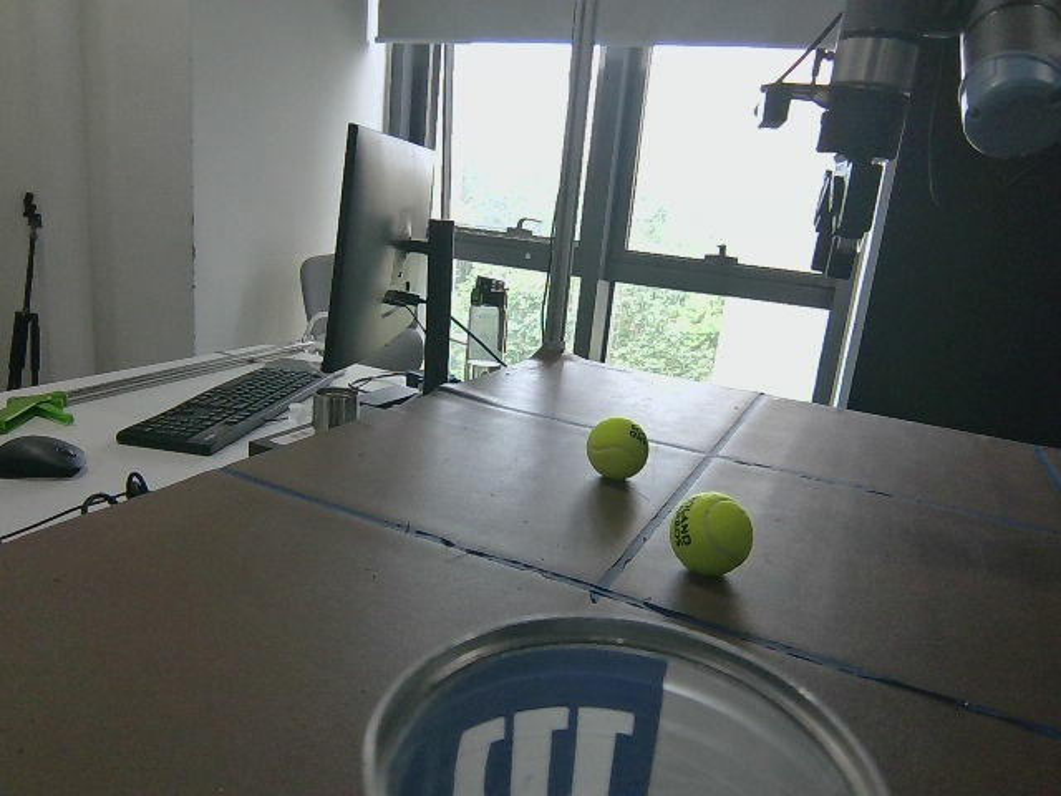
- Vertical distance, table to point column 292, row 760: 0.000 m
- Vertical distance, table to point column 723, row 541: 0.040 m
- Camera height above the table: 0.290 m
